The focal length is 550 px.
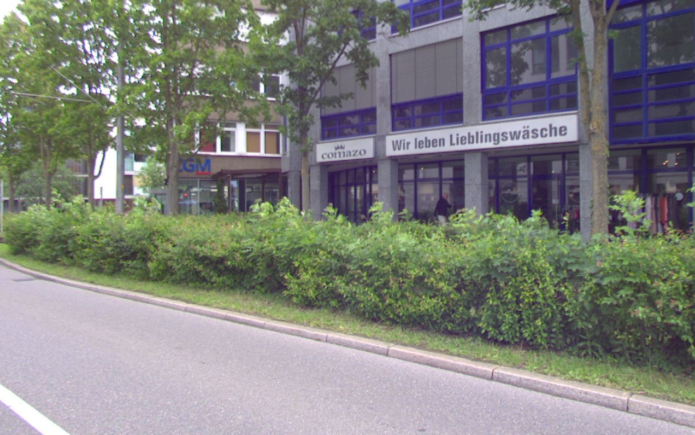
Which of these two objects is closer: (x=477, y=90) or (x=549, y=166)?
(x=477, y=90)

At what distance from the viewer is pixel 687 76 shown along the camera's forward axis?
42.8 feet

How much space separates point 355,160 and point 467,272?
47.7 feet

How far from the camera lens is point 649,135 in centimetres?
1385

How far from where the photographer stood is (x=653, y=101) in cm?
1374

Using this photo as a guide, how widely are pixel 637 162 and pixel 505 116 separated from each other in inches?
250

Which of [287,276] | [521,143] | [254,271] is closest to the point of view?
[287,276]

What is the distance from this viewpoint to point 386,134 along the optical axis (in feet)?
63.6

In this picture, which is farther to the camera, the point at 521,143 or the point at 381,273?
the point at 521,143

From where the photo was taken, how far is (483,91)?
54.8ft

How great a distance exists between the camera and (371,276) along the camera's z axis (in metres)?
6.79

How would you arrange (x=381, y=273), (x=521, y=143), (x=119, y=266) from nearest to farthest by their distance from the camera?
(x=381, y=273), (x=119, y=266), (x=521, y=143)

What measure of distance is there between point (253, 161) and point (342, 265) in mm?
26270

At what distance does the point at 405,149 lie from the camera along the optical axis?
18.6 meters

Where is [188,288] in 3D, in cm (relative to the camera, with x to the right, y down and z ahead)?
(-276, 119, 984)

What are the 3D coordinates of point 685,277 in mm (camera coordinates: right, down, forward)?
(2761, 481, 4294)

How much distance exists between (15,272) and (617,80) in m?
16.7

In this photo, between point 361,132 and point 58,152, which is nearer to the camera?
point 361,132

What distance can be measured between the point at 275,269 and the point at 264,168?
2499 cm

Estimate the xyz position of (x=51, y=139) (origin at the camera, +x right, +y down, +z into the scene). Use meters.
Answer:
(-16.40, -4.23, 31.37)

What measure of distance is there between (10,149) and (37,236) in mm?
25903

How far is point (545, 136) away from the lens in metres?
14.9

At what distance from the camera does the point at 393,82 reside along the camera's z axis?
19265 millimetres
